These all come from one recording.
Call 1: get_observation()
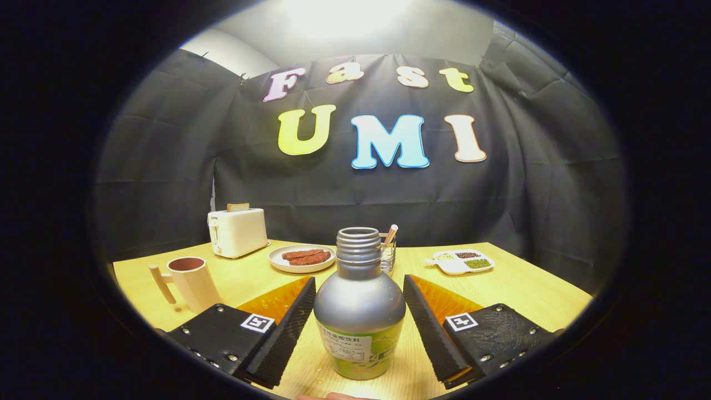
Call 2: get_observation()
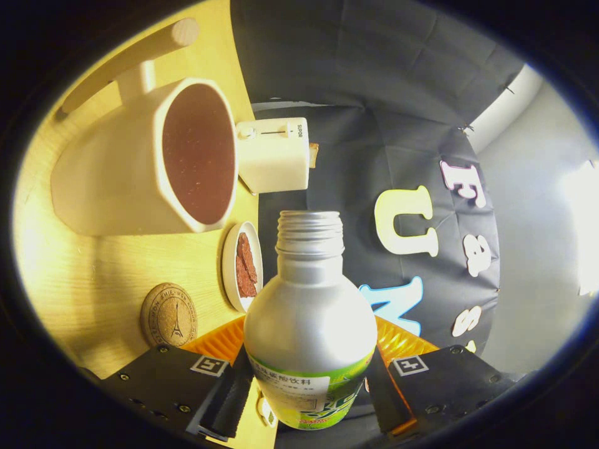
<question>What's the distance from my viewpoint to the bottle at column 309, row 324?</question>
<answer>0.071 meters.</answer>
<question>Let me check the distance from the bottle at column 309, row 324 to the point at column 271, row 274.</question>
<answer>0.622 meters.</answer>
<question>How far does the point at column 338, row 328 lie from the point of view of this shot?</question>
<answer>0.071 meters.</answer>
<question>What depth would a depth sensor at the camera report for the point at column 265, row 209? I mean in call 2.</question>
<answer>0.722 meters.</answer>
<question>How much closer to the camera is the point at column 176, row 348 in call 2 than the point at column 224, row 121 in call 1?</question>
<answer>0.846 meters.</answer>
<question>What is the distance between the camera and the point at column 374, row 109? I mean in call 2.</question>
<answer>0.911 meters.</answer>
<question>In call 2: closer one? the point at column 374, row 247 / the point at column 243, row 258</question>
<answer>The point at column 243, row 258.</answer>
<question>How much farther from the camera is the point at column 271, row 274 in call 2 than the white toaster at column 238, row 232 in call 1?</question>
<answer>0.184 meters.</answer>
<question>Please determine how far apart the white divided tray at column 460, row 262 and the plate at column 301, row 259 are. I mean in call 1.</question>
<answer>0.425 meters.</answer>
